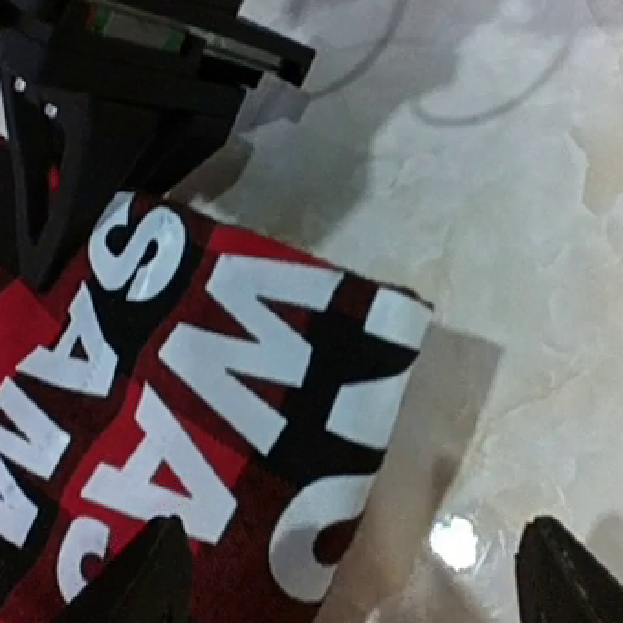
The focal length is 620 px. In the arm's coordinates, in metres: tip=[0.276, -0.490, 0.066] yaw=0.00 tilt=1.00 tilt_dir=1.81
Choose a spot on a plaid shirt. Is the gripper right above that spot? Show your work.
Plaid shirt: at (202, 376)
Where the gripper would land: (437, 554)
Error right in the image ≈ -0.040 m
Error up in the image ≈ 0.038 m
Image right, in the arm's axes = (cos(yaw), sin(yaw)) = (cos(0.00), sin(0.00)) = (1.000, 0.000)
Image up, in the arm's axes = (-sin(yaw), cos(yaw)) = (0.000, 1.000)
Move = error right × image right + error up × image up = -0.040 × (1.000, 0.000) + 0.038 × (0.000, 1.000) = (-0.040, 0.038) m
Target = tip + move = (0.276, -0.490) + (-0.040, 0.038) = (0.236, -0.452) m
Length of the move = √((-0.040)² + 0.038²) = 0.055 m
Lined up (within 0.02 m)? 0.055 ≥ 0.02, so no
